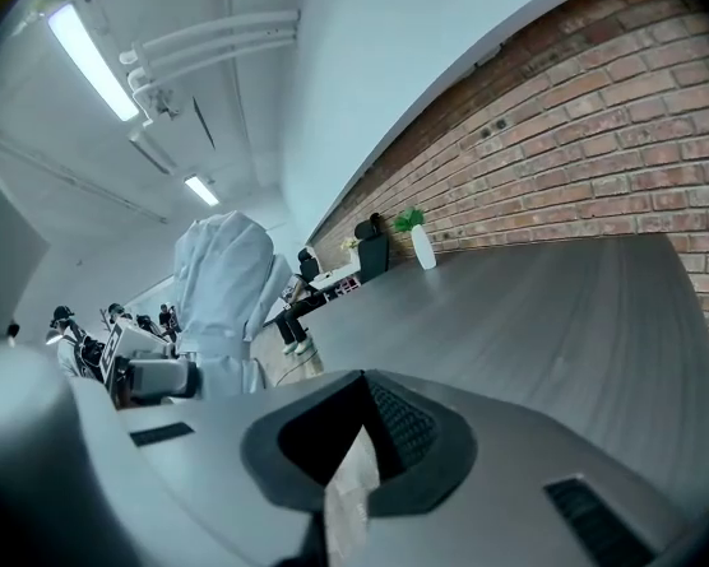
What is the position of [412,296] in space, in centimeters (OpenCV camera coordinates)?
(20.1, 4.5, 64.8)

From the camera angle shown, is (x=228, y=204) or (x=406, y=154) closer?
(x=406, y=154)

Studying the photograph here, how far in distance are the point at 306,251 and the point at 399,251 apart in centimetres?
189.6

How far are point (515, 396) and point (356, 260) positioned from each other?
1816 millimetres

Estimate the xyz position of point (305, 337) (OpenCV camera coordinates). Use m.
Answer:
(-0.666, 0.726, 2.528)

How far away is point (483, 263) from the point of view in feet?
2.018

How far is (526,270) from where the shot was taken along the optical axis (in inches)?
16.59

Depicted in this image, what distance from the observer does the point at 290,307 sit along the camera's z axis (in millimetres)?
2496

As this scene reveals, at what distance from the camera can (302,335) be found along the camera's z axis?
97.77 inches

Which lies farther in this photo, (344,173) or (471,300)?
(344,173)

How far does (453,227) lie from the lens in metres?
0.880

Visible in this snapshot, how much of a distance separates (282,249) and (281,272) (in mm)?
4571

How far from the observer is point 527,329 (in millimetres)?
263

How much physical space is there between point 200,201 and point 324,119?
3904 mm

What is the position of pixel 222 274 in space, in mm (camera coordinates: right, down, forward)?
(-124, -8, 162)

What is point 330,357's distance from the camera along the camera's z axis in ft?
1.657

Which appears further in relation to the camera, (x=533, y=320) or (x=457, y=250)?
(x=457, y=250)

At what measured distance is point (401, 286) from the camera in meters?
0.809

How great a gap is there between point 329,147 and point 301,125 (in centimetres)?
67.9

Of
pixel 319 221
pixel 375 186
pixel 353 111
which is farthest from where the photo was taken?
pixel 319 221

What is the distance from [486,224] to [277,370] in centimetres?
254.5

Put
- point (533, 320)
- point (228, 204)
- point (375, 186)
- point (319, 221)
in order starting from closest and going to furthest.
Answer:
1. point (533, 320)
2. point (375, 186)
3. point (319, 221)
4. point (228, 204)

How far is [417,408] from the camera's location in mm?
64
